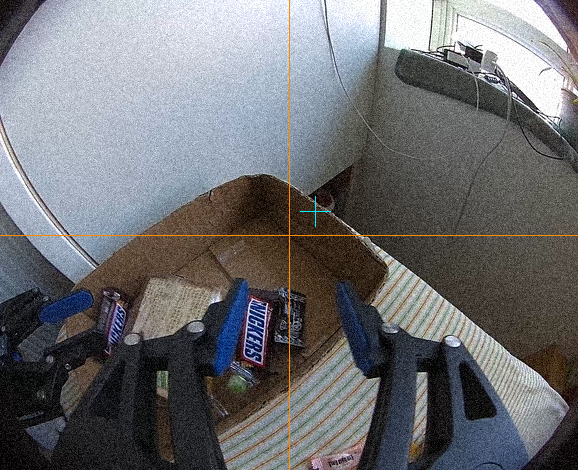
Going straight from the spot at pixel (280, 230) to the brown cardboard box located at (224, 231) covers 6 cm.
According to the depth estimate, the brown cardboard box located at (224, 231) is 24 cm from the camera.
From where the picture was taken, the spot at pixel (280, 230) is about 24 cm away.
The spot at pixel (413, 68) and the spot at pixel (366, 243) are 42 cm apart.
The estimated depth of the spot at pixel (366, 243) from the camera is 16 cm.
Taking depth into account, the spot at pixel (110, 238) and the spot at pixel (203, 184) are 14 cm apart.
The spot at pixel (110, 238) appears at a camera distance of 20 cm.
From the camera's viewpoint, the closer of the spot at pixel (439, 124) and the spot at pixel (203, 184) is the spot at pixel (203, 184).
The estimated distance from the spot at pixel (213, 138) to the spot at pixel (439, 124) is 43 cm.
